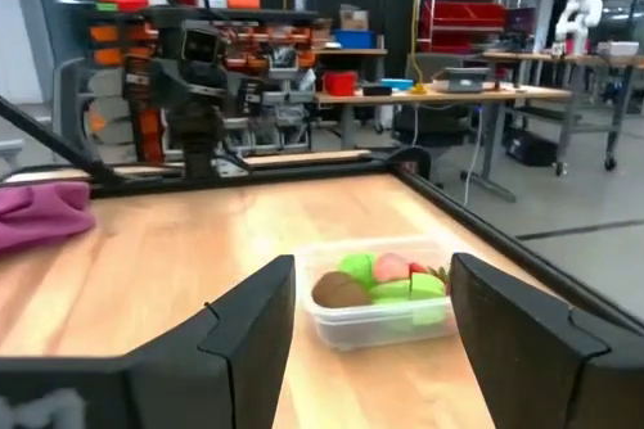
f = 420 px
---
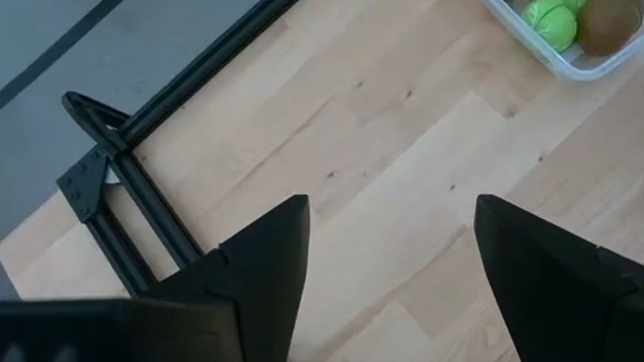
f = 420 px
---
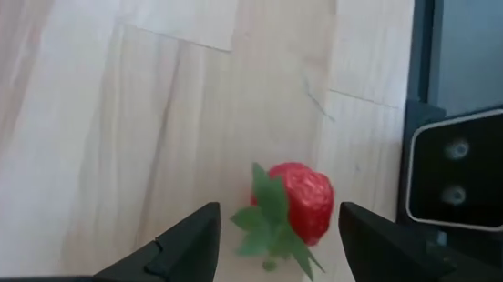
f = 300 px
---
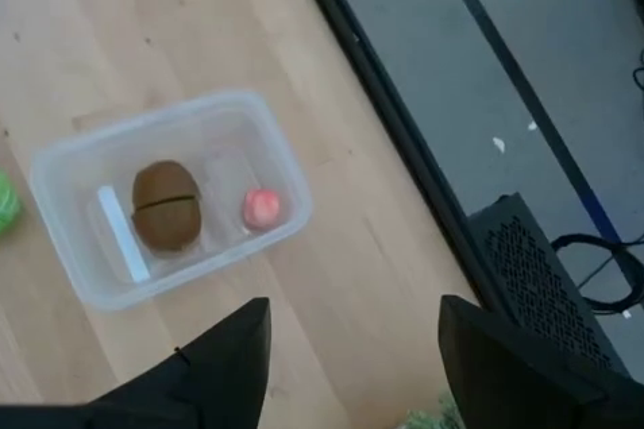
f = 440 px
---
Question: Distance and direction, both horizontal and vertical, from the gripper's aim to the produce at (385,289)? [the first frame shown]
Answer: 36 millimetres to the right, then 151 millimetres down

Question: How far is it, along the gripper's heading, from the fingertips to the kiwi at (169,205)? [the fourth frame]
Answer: 196 millimetres

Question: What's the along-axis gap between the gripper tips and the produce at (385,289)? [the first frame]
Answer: 226 millimetres

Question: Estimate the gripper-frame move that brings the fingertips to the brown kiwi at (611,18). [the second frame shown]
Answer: 206 millimetres to the right, then 37 millimetres up, then 272 millimetres forward

